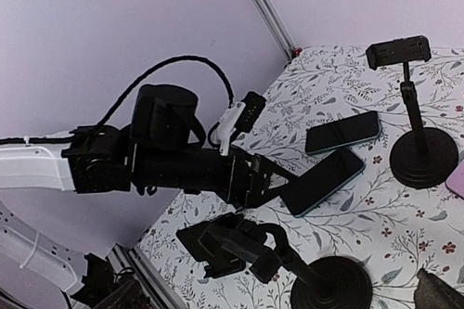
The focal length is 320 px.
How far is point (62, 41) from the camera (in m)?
0.532
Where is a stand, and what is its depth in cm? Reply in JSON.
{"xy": [332, 288], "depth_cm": 37.9}
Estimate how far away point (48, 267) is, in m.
0.373
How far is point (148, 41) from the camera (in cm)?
66.5
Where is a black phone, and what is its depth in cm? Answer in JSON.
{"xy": [356, 129], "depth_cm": 56.6}
